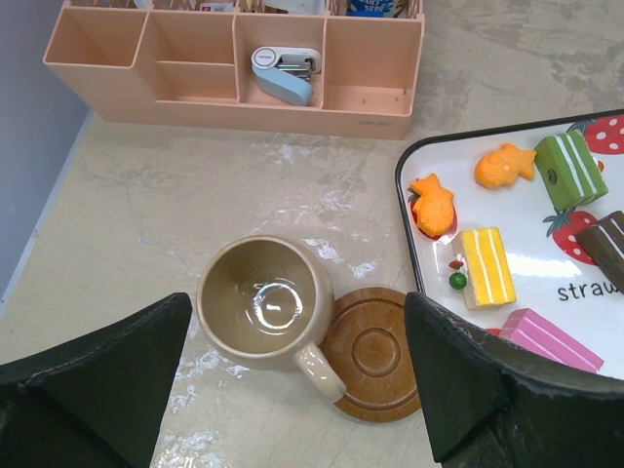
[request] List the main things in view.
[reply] mug, round brown coaster, pink organizer, stapler, strawberry-patterned tray, colorful blocks, orange fish-shaped pieces, black gripper fingers
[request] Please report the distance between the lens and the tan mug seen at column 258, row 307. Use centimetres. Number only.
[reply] 33.3
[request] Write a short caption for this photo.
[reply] A mug and a round brown coaster sit between a pink organizer and a strawberry-patterned tray.
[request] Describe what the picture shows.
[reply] Two black gripper fingers reach over a tabletop holding a tan mug beside a round brown coaster, with a pink organizer containing a small stapler behind and a white tray of colorful blocks and orange fish-shaped pieces on the right.
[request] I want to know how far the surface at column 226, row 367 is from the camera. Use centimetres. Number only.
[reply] 33.1
